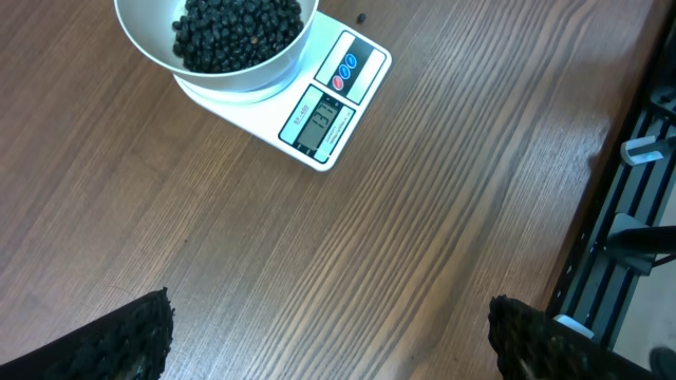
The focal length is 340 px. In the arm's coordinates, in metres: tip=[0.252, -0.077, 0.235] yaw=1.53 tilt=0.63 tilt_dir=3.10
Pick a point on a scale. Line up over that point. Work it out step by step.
Scale: at (337, 100)
Spot straight below the gripper: (336, 268)
Offset right in the picture ≈ -0.001 m
Offset up in the picture ≈ 0.168 m
Picture right, in the arm's axes = (cos(yaw), sin(yaw)) = (cos(1.53), sin(1.53)) = (0.041, 0.999)
Picture up, in the arm's axes = (-sin(yaw), cos(yaw)) = (-0.999, 0.041)
Move = offset right · picture right + offset up · picture up = -0.001 · (0.041, 0.999) + 0.168 · (-0.999, 0.041) = (-0.168, 0.006) m
Target = tip + move = (0.252, -0.077) + (-0.168, 0.006) = (0.084, -0.071) m
Distance to move = √((-0.168)² + 0.006²) = 0.168 m
Already lined up (within 0.02 m)? 0.168 ≥ 0.02, so no
